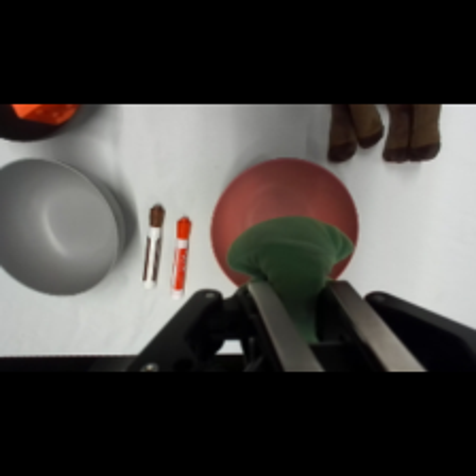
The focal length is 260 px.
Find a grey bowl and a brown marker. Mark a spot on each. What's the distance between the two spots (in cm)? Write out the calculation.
Grey bowl: at (62, 232), depth: about 37.7 cm
Brown marker: at (151, 270), depth: about 37.6 cm
Gap in the image plane: about 14.3 cm
Depth gap = 37.7 - 37.6 = 0.1 cm
Total distance = sqrt(gap in the image plane^2 + depth gap^2) = sqrt(14.3^2 + 0.1^2) = 14.3 cm
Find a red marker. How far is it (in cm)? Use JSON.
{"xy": [183, 226], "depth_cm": 35.7}
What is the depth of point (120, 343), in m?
0.428
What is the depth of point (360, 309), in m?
0.092
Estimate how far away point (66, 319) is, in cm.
42.1
